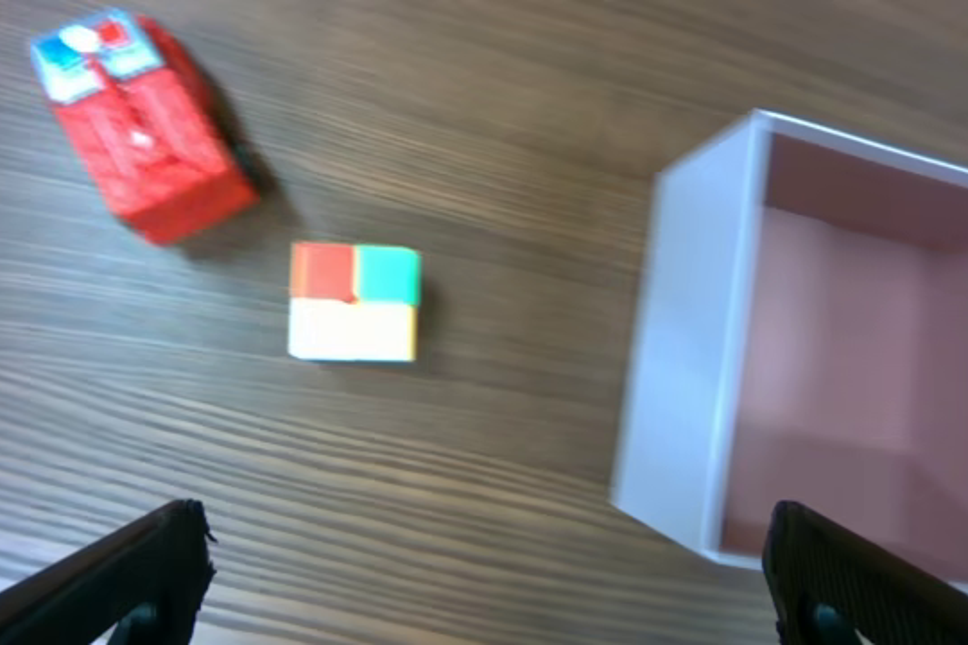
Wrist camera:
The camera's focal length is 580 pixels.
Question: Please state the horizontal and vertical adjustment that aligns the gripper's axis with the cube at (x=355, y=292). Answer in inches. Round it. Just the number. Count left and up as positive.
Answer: (2, -1)

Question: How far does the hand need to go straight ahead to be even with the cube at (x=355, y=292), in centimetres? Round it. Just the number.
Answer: 16

